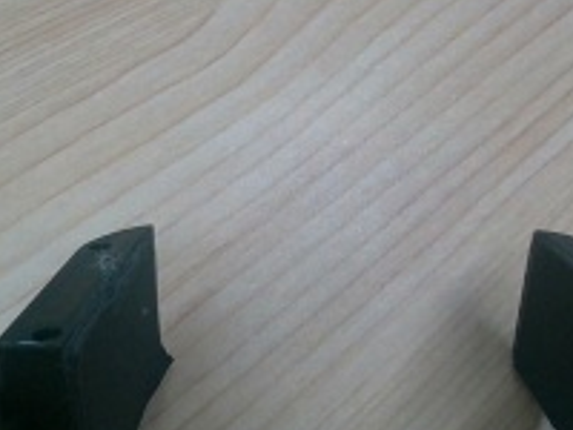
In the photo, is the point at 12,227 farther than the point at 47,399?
Yes

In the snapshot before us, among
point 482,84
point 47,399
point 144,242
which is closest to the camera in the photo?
point 47,399

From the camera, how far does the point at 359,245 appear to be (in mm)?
116

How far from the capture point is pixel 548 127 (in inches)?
5.18

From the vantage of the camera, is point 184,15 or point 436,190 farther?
point 184,15

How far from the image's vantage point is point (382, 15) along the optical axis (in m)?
0.149

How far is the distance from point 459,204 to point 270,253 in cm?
3.8

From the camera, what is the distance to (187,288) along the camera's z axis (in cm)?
11.1

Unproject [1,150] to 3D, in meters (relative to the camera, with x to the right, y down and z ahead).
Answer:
(-0.058, -0.013, 0.127)

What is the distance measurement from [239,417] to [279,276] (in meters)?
0.026

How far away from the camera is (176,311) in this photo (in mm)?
108

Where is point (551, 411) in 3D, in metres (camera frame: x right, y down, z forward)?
(0.039, 0.029, 0.090)

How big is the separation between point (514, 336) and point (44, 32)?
0.393ft

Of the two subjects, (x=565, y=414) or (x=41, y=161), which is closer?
(x=565, y=414)

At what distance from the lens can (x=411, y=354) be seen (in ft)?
0.343

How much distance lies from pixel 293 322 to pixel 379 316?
15 millimetres

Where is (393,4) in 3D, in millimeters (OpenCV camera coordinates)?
(25, -50, 151)

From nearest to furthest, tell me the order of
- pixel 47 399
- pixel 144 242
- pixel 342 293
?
1. pixel 47 399
2. pixel 144 242
3. pixel 342 293

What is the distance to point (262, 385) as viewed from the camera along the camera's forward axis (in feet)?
0.332

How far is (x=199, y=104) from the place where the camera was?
13.4 centimetres

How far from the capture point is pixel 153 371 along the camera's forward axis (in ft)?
0.324

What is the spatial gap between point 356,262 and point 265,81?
1.87 inches

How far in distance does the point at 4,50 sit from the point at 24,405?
0.333 feet
